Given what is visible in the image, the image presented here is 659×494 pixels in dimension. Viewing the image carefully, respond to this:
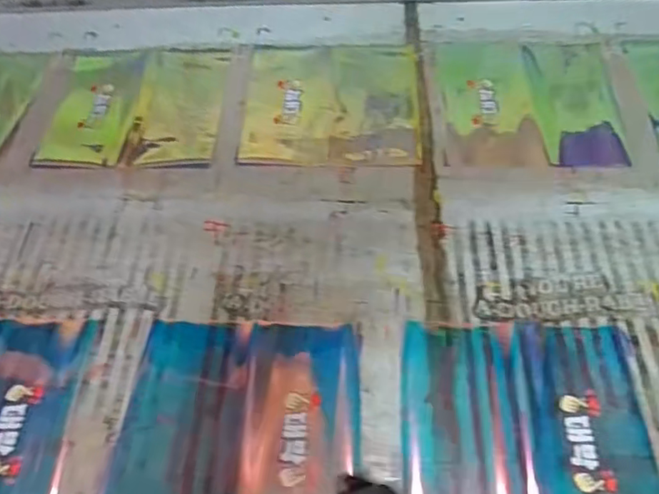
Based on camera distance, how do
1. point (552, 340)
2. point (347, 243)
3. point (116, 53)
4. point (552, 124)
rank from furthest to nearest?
point (116, 53) → point (552, 124) → point (347, 243) → point (552, 340)

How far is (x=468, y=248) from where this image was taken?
820mm

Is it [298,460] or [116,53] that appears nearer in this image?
[298,460]

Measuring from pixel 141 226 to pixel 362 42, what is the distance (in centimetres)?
54.4

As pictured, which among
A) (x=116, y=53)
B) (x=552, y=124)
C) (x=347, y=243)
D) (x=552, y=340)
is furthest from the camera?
(x=116, y=53)

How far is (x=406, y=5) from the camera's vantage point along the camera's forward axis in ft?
3.679

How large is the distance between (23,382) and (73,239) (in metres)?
0.225

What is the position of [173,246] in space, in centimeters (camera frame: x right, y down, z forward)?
(-23.2, -0.1, 83.3)

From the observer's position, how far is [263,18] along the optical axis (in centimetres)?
109.4

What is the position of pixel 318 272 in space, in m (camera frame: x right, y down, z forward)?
(-0.016, 0.036, 0.806)

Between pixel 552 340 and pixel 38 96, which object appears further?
pixel 38 96

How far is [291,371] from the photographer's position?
723mm

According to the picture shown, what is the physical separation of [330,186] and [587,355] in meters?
0.438

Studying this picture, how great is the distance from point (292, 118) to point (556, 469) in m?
0.659

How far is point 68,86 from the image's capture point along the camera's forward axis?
3.331ft

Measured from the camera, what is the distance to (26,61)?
3.527ft

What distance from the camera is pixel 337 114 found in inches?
38.29

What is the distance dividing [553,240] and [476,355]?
225 millimetres

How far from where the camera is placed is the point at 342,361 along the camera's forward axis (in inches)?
29.64

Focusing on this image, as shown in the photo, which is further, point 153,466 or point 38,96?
point 38,96

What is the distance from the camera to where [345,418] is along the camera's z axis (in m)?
0.714

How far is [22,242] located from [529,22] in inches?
37.93

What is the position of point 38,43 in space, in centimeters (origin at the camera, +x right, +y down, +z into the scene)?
(-55.9, -39.1, 107.3)
